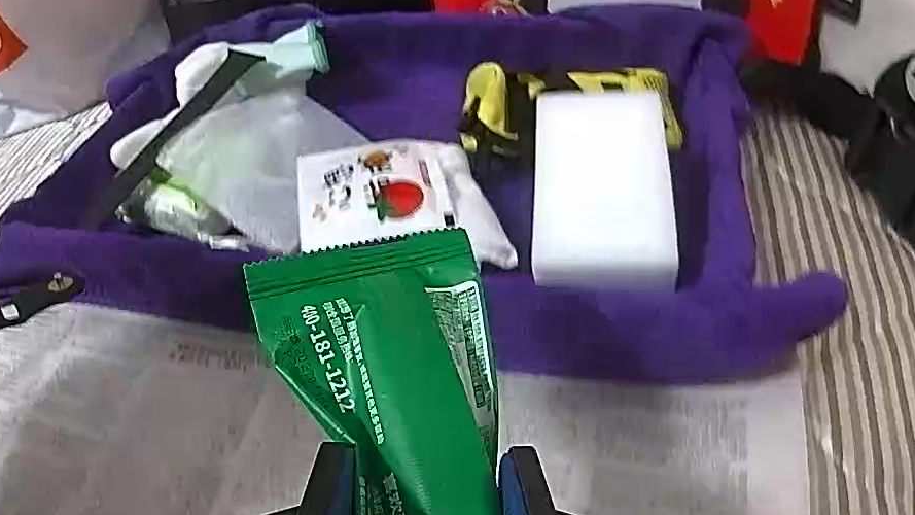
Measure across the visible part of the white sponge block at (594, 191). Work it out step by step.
Actual span ≈ 4.9 cm
Opposite edges: (534, 191), (671, 191)
Span in pixels = 671 - 534 = 137 px
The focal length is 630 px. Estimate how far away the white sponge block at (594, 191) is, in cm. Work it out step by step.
Distance = focal length · actual span / span in pixels = 630 · 4.9 / 137 = 22.5 cm
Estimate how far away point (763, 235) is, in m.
0.248
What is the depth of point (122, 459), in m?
0.214
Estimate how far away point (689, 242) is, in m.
0.215
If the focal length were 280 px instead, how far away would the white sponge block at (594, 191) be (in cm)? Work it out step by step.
Distance = focal length · actual span / span in pixels = 280 · 4.9 / 137 = 10.0 cm
